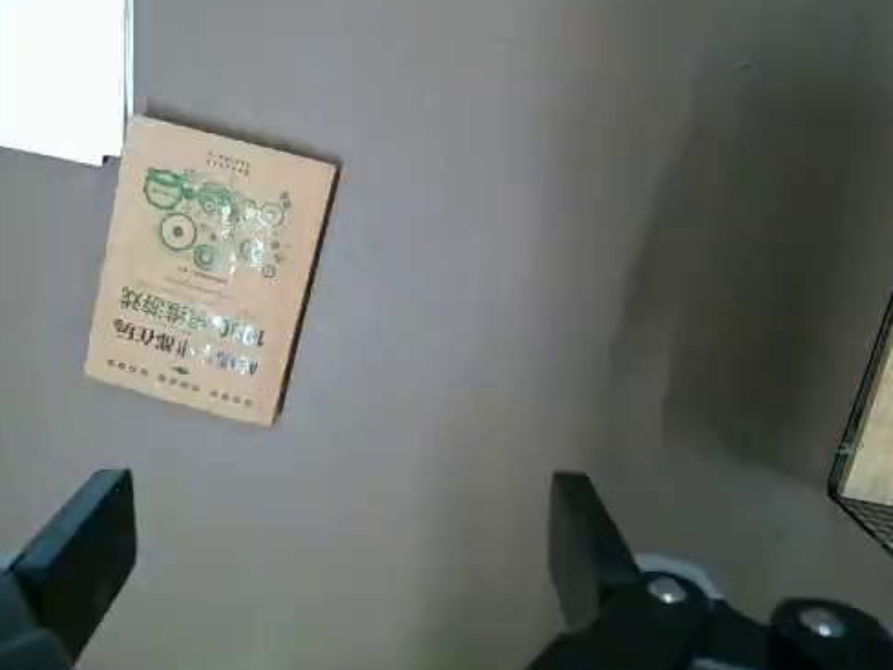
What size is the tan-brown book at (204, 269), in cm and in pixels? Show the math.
True size ~ 23.2 cm
Endpoints: (174, 403), (235, 140)
Size in the image = sqrt((235 - 174)**2 + (403 - 140)**2) = 270 px
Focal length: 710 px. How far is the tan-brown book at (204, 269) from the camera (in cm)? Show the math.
Depth = focal length * true size / size in the image = 710 * 23.2 / 270 = 61.0 cm
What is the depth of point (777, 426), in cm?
58.9
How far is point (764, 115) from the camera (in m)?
0.543
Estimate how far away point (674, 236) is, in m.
0.566
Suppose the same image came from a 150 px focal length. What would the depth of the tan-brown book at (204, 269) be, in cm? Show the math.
Depth = focal length * true size / size in the image = 150 * 23.2 / 270 = 12.9 cm
